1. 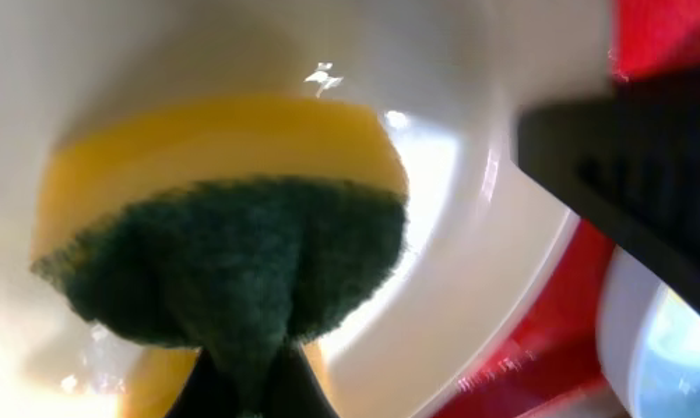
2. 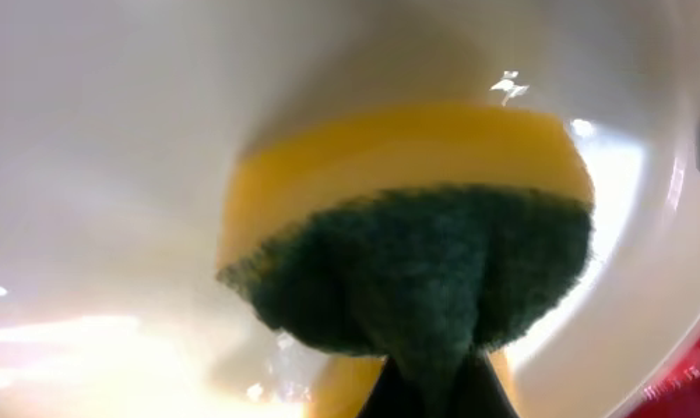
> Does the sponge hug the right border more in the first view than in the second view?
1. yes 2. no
2.
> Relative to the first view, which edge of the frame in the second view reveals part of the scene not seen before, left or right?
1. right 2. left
2.
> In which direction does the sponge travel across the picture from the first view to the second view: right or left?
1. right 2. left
1.
